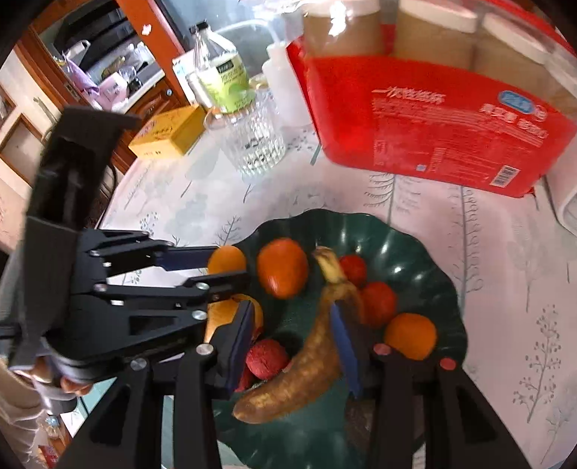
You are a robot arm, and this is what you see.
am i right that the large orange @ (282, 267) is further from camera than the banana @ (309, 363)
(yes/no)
Yes

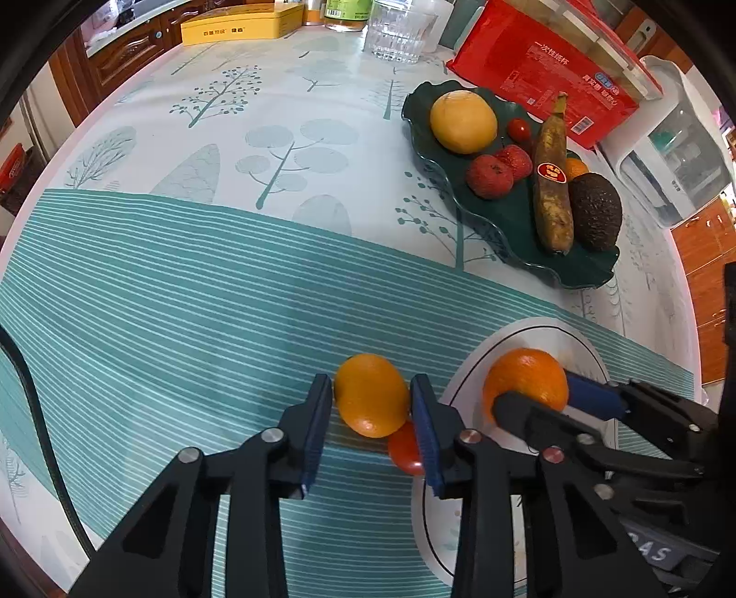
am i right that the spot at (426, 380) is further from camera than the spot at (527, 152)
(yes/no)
No

